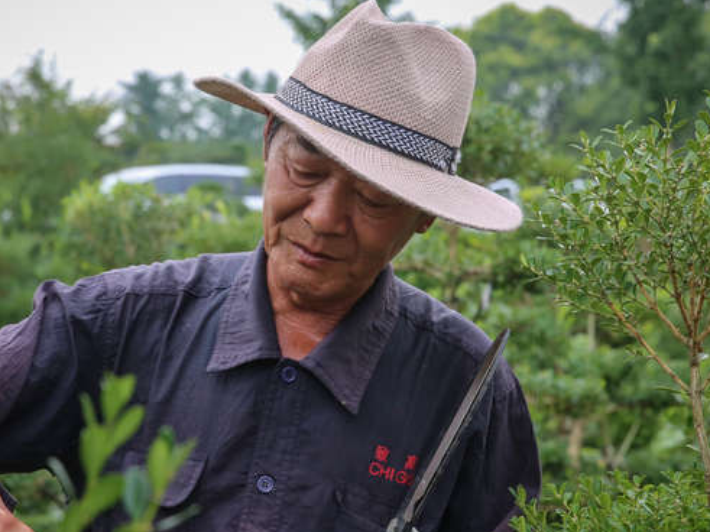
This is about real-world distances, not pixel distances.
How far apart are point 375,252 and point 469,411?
18.0 inches

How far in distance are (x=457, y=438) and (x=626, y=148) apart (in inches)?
30.4

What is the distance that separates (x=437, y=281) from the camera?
5.80 meters

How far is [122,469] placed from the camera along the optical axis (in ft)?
7.22

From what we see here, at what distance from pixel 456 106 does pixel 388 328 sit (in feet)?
1.97

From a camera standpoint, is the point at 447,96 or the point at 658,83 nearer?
the point at 447,96

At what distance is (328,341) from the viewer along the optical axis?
2297mm

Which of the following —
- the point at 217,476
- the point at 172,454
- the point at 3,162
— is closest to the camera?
the point at 172,454

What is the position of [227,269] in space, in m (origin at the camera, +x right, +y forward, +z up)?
(-0.36, 2.52, -0.01)

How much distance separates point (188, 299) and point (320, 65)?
712 millimetres

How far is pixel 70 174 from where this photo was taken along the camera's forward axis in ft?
62.0

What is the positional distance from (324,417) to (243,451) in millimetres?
218

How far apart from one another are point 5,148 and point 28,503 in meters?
14.3

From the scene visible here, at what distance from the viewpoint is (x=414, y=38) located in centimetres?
232

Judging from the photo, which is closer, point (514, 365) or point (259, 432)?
point (259, 432)

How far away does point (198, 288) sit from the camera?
2.45 m

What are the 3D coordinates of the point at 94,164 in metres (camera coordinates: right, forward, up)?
(-5.61, 19.19, 2.20)

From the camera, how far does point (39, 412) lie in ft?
7.16

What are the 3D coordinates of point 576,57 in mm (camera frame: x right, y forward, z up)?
(12225, 51893, 11613)

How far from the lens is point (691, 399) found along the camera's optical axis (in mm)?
2155

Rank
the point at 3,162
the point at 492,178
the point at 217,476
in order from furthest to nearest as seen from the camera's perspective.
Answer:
the point at 3,162 > the point at 492,178 > the point at 217,476

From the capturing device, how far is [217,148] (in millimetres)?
40131
